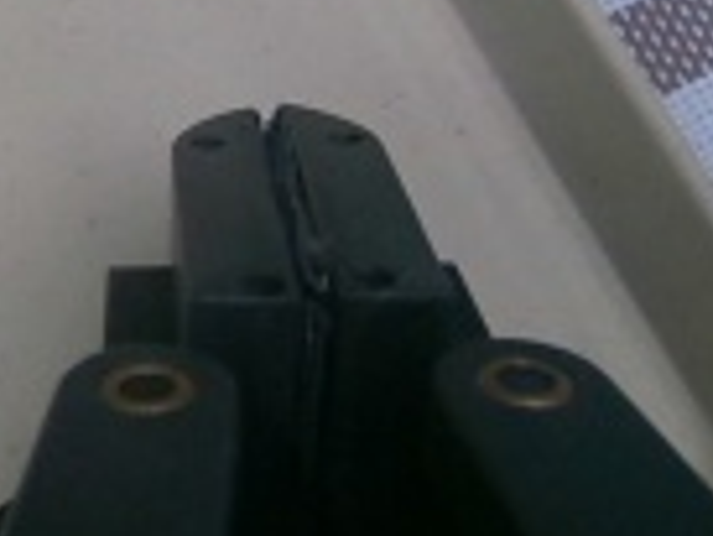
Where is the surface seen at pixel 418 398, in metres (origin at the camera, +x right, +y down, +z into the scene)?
(0.004, 0.008, 0.078)

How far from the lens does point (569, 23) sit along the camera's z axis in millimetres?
126

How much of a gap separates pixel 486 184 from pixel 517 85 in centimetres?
1.2

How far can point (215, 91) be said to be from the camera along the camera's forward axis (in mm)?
125

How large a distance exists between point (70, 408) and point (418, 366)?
0.077ft

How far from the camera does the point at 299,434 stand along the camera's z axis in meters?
0.08

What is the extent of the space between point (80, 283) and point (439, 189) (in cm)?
4.1

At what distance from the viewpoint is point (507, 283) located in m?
0.13

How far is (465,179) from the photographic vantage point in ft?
0.43

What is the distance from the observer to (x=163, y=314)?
84 millimetres

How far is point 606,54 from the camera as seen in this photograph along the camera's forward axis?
12.5cm

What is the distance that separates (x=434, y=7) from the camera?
5.28 inches

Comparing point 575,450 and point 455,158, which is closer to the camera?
point 575,450

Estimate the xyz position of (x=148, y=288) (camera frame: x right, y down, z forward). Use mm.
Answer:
(-16, 2, 86)

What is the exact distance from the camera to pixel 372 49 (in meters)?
0.13

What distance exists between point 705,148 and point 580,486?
3.40 inches

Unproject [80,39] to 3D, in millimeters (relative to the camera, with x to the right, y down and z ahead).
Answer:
(-31, -25, 121)

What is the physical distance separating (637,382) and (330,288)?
2.43 inches
